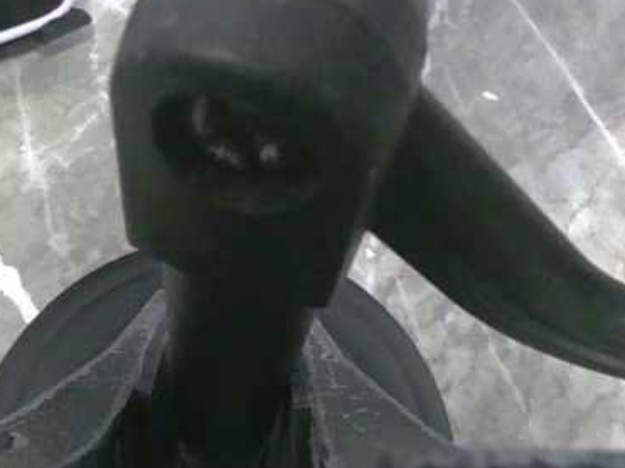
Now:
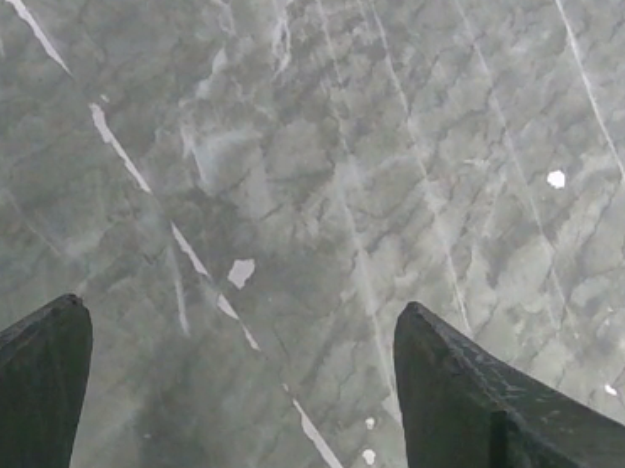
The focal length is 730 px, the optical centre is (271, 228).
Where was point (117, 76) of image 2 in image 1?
hidden
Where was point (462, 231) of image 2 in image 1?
out of view
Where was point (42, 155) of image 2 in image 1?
out of view
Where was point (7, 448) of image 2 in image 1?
on the gripper
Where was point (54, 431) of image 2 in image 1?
on the gripper
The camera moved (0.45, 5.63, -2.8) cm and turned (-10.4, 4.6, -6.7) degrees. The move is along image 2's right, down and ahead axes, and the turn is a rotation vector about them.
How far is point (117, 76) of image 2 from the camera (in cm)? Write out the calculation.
In image 1: hidden, so can't triangulate
Depth by eye ≈ 21.0 cm
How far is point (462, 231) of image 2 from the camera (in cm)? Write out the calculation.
In image 1: out of view, so can't triangulate
Depth by eye ≈ 22.3 cm
